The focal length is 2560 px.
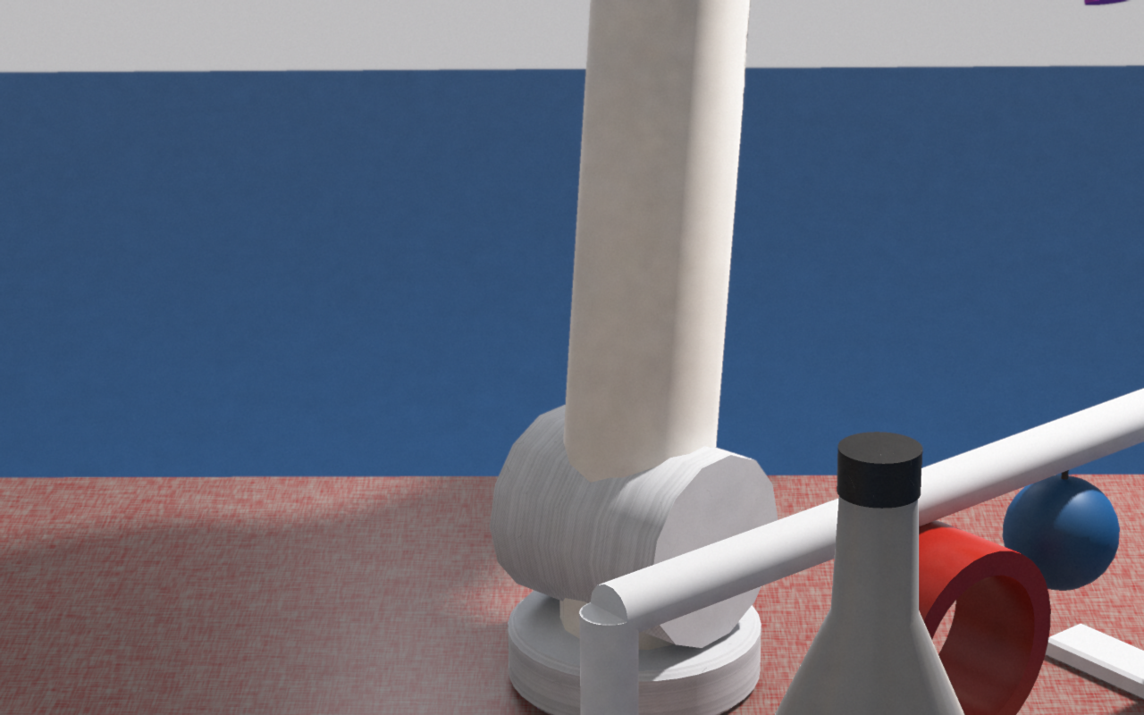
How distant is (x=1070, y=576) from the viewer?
1.24m

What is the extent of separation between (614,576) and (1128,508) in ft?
1.44

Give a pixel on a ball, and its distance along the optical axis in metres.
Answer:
(1064, 530), 1.232 metres

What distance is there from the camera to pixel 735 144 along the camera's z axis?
4.267 feet

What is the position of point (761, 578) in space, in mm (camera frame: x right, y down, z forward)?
(82, 96, 1112)

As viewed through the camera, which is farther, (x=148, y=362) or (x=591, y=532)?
(x=148, y=362)

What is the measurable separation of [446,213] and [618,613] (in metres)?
3.44

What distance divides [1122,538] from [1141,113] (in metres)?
3.65

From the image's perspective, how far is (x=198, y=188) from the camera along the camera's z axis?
183.02 inches

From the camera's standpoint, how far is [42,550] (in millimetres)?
1563

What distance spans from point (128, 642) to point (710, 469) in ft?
1.19

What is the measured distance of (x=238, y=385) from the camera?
369.2 cm

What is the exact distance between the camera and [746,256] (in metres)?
4.24

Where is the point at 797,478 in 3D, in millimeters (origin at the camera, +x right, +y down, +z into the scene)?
(146, 78, 1657)

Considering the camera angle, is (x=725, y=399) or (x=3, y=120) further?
(x=3, y=120)

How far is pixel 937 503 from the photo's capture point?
3.855 feet

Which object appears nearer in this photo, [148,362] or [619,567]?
[619,567]

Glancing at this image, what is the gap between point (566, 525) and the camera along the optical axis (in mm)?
1334
